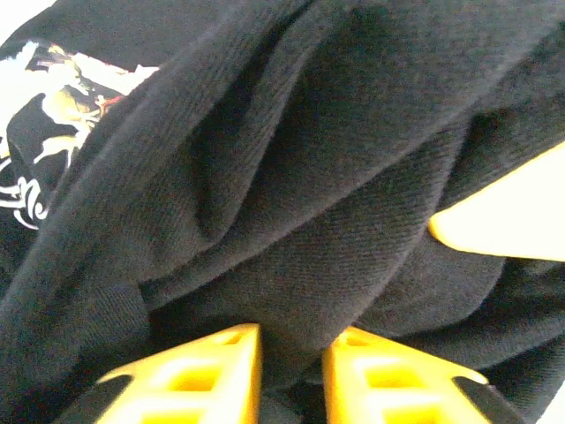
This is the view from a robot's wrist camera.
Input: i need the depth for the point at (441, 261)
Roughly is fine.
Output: Depth: 3 in.
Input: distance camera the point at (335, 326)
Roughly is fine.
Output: The depth is 3 in.
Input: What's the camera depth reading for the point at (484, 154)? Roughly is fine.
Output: Roughly 2 in.
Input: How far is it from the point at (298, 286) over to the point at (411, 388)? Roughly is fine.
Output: approx 1 in
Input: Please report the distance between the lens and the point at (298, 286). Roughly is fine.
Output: About 3 in.
